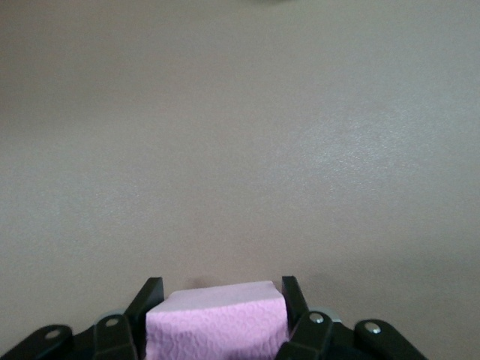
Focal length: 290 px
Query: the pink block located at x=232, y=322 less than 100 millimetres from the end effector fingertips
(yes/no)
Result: yes
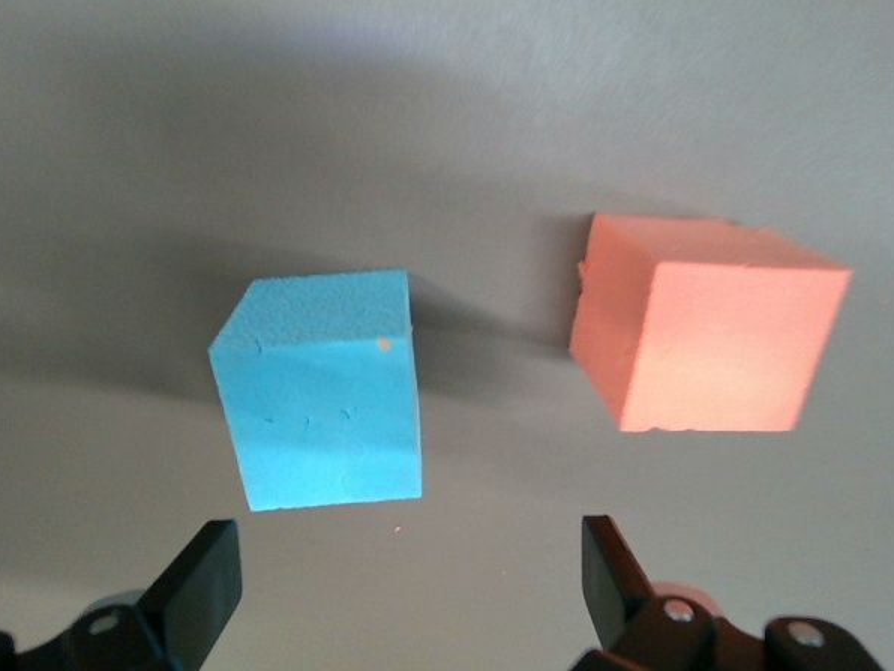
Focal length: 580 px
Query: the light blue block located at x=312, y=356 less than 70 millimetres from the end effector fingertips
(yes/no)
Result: yes
